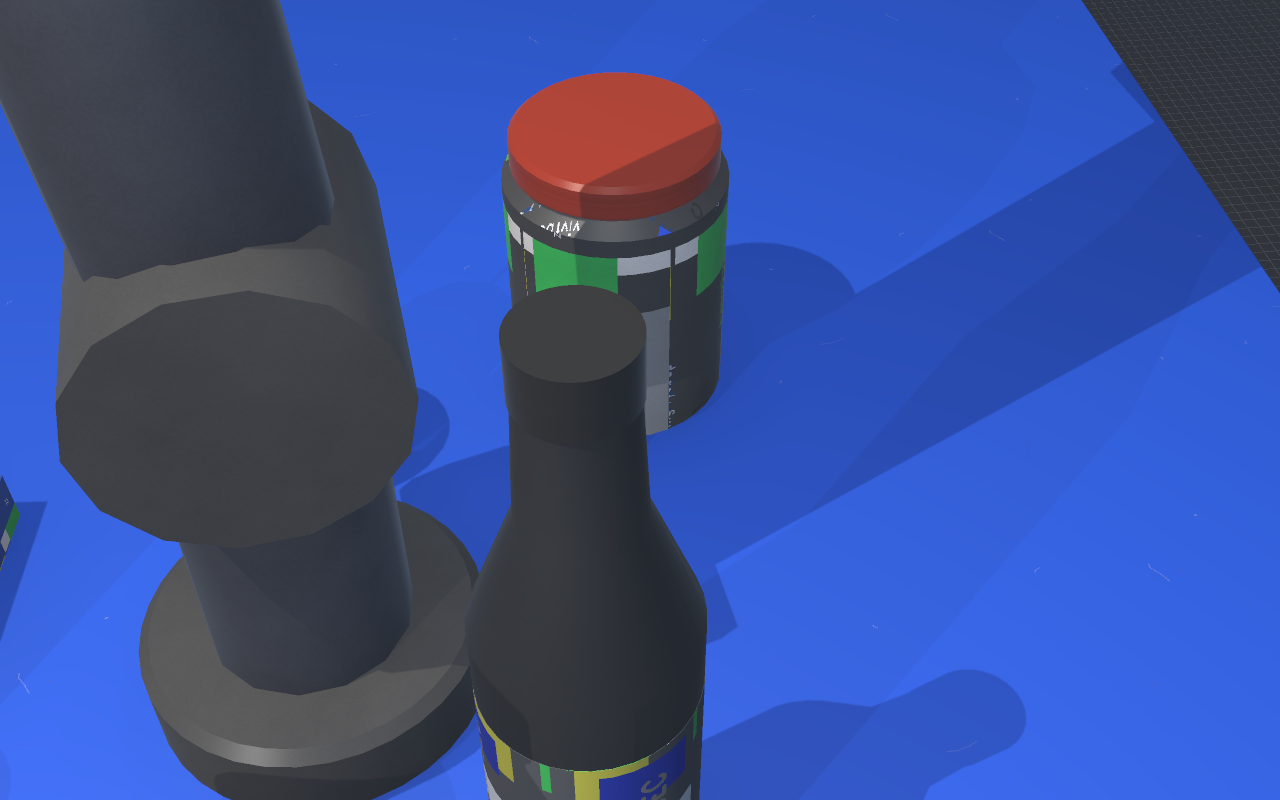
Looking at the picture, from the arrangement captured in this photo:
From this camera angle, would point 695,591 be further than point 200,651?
No

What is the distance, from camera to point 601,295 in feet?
0.993

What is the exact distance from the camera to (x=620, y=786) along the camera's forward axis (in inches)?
14.19

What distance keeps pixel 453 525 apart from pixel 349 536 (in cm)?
13.5

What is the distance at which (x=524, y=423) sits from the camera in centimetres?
29.7

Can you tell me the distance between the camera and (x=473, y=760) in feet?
1.599

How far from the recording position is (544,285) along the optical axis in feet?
1.784

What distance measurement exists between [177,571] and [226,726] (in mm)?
69

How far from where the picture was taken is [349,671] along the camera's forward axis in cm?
46.5

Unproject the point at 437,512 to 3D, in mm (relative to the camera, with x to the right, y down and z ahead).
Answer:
(-79, 44, 567)

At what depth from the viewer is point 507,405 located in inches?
11.85

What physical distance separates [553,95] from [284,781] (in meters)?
0.265

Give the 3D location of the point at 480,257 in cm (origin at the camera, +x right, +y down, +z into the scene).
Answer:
(-7.5, -6.7, 68.1)

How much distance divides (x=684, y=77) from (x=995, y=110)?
167 mm

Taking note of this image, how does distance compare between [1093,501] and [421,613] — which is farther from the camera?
[1093,501]

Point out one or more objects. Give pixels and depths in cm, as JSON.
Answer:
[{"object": "jar", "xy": [627, 217], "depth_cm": 51.5}]

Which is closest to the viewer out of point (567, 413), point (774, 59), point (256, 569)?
point (567, 413)

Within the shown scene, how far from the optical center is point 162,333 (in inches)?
13.27
